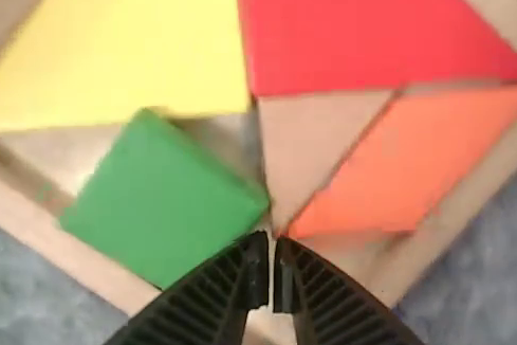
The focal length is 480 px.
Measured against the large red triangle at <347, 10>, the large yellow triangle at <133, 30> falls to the left in the image.
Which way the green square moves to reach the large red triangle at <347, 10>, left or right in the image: right.
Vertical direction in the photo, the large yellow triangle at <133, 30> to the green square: down.
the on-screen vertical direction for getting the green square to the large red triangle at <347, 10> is up
